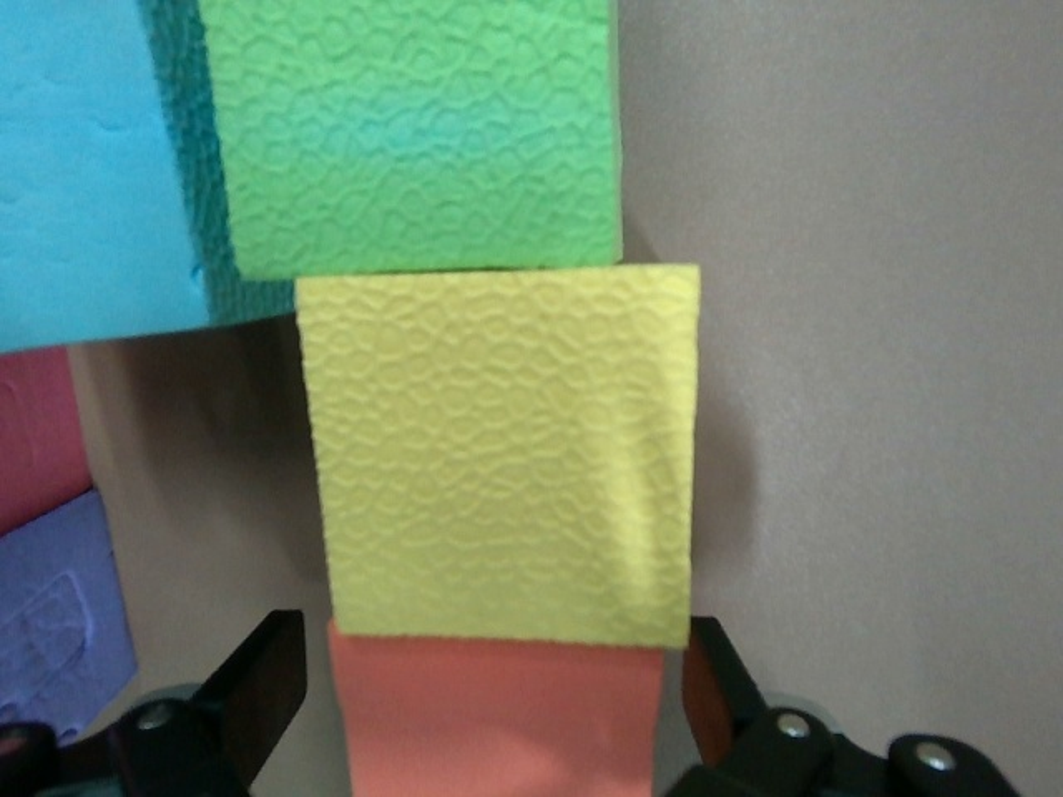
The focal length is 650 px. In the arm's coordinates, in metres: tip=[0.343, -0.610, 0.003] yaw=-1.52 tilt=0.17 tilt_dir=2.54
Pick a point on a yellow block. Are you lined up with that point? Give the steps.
Yellow block: at (504, 414)
Spot straight below the gripper: (502, 626)
Offset right in the picture ~ 0.012 m
Offset up in the picture ~ 0.074 m
Picture right, in the arm's axes = (cos(yaw), sin(yaw)) = (cos(-1.52), sin(-1.52)) = (0.051, -0.999)
Picture up, in the arm's axes = (-sin(yaw), cos(yaw)) = (0.999, 0.051)
Move = offset right * picture right + offset up * picture up = 0.012 * (0.051, -0.999) + 0.074 * (0.999, 0.051) = (0.075, -0.008) m
Goal = tip + move = (0.343, -0.610) + (0.075, -0.008) = (0.418, -0.618) m
Length of the move = sqrt(0.075**2 + (-0.008)**2) = 0.075 m
Lined up (within 0.02 m)? 0.075 >= 0.02, so no
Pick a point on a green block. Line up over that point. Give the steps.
Green block: at (411, 133)
Spot straight below the gripper: (502, 626)
Offset right in the picture ~ -0.001 m
Offset up in the picture ~ 0.114 m
Picture right, in the arm's axes = (cos(yaw), sin(yaw)) = (cos(-1.52), sin(-1.52)) = (0.051, -0.999)
Picture up, in the arm's axes = (-sin(yaw), cos(yaw)) = (0.999, 0.051)
Move = offset right * picture right + offset up * picture up = -0.001 * (0.051, -0.999) + 0.114 * (0.999, 0.051) = (0.114, 0.007) m
Goal = tip + move = (0.343, -0.610) + (0.114, 0.007) = (0.457, -0.603) m
Length of the move = sqrt(0.114**2 + 0.007**2) = 0.114 m
Lined up before moving (within 0.02 m)? 0.114 >= 0.02, so no
